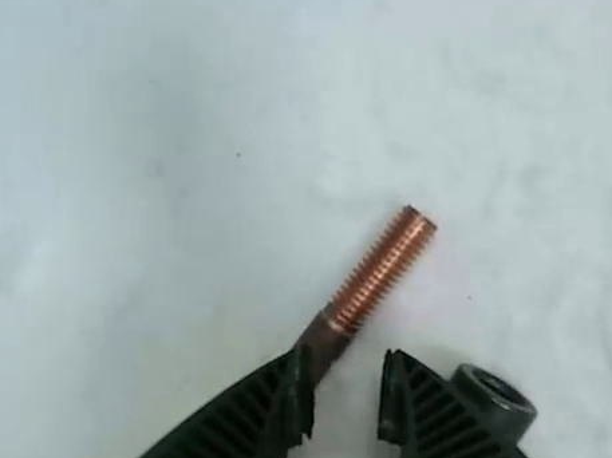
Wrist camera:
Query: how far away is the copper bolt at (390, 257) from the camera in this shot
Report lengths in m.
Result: 0.118 m
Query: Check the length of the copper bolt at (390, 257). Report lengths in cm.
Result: 3.7 cm
